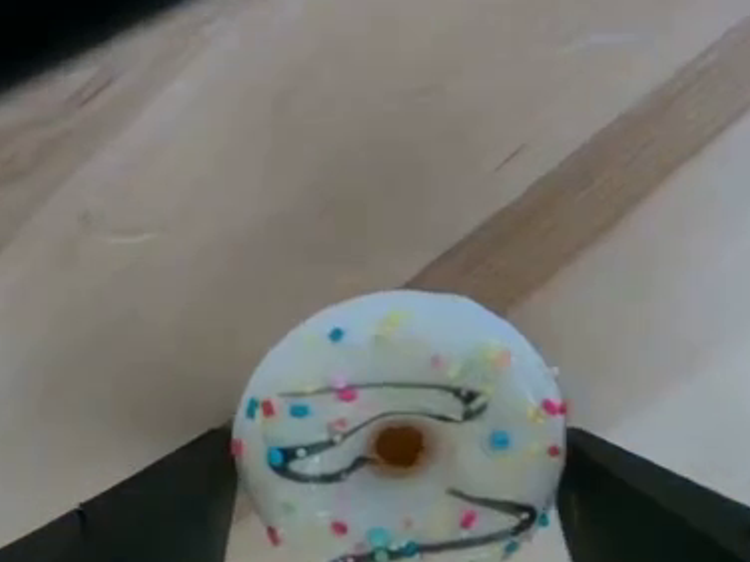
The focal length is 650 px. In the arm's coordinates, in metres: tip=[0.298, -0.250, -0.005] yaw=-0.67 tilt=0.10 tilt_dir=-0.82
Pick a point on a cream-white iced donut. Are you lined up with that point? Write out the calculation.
Cream-white iced donut: at (399, 463)
Going straight down, the gripper lands at: (399, 462)
Gap right in the image ≈ -0.003 m
Gap up in the image ≈ 0.008 m
Image right, in the arm's axes = (cos(yaw), sin(yaw)) = (cos(-0.67), sin(-0.67)) = (0.784, -0.621)
Image up, in the arm's axes = (-sin(yaw), cos(yaw)) = (0.621, 0.784)
Move = gap right · image right + gap up · image up = -0.003 · (0.784, -0.621) + 0.008 · (0.621, 0.784) = (0.003, 0.008) m
Goal = tip + move = (0.298, -0.250) + (0.003, 0.008) = (0.301, -0.242) m
Length of the move = √(0.003² + 0.008²) = 0.009 m
Lined up (within 0.02 m)? 0.009 < 0.02, so yes
